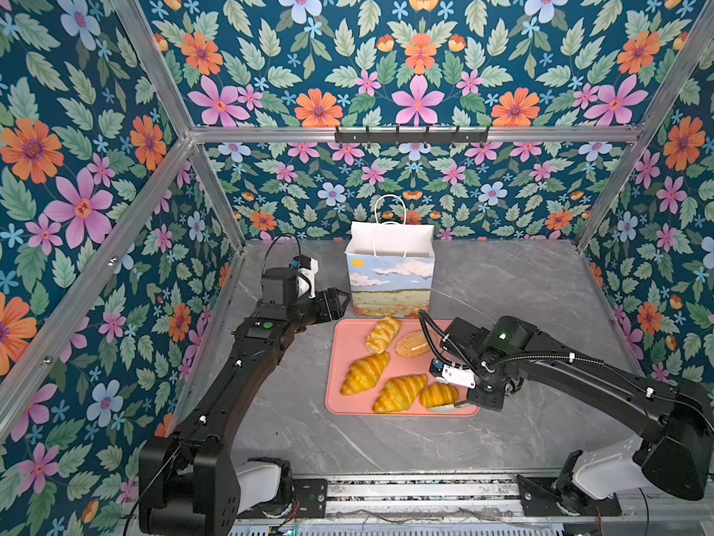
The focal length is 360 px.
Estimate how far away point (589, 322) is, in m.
1.04
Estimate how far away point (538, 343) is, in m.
0.53
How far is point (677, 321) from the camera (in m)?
0.87
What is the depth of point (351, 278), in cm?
91.0
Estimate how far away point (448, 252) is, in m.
1.20
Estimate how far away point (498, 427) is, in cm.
85.4
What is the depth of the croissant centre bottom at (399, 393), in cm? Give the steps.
Real size ≈ 8.3 cm
Edge pixels: (397, 375), (401, 411)
Size in pixels = sqrt((401 - 397)^2 + (411 - 375)^2) = 36 px
Distance from the camera = focal length * real size / size in pixels = 360 * 8.3 / 36 = 83.0 cm
